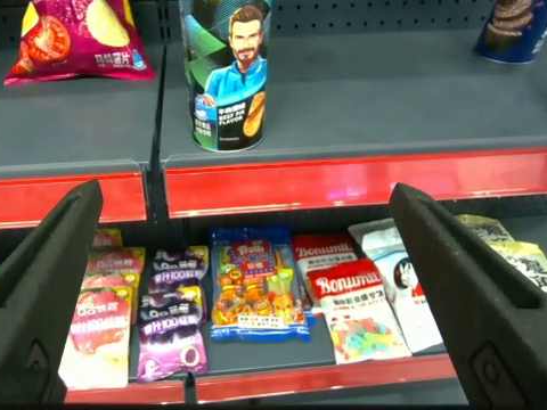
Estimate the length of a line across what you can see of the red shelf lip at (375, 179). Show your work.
Real size ≈ 3.9 cm
Endpoints: (375, 156), (377, 203)
Size in the image = √((377 − 375)² + (203 − 156)²) = 47 px
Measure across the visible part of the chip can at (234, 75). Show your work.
Real size ≈ 6.0 cm
Endpoints: (186, 75), (266, 75)
Size in the image = 266 − 186 = 80 px
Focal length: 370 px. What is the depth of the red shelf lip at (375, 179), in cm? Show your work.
Depth = focal length × real size ÷ size in the image = 370 × 3.9 ÷ 47 = 30.7 cm
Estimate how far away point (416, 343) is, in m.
0.614
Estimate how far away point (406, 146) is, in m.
0.304
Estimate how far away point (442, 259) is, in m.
0.097
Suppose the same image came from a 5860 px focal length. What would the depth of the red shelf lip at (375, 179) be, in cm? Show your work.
Depth = focal length × real size ÷ size in the image = 5860 × 3.9 ÷ 47 = 486.3 cm
